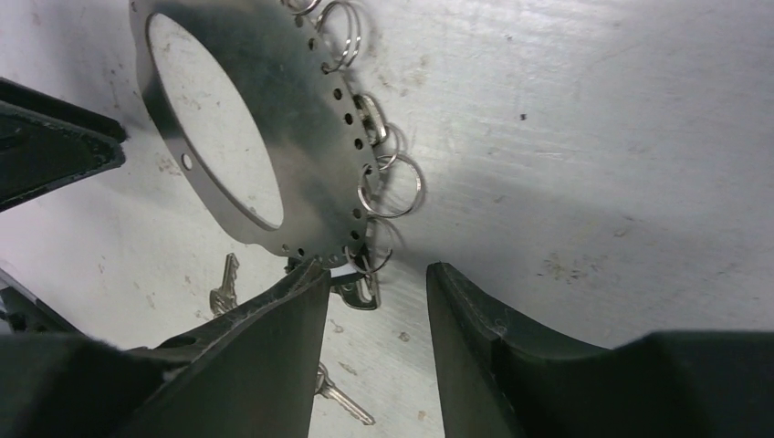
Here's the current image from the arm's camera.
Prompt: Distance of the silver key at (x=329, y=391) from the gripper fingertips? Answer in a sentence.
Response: The gap between the jaw tips and the silver key at (x=329, y=391) is about 10.2 cm.

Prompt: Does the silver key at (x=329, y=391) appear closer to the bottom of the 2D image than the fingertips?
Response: Yes.

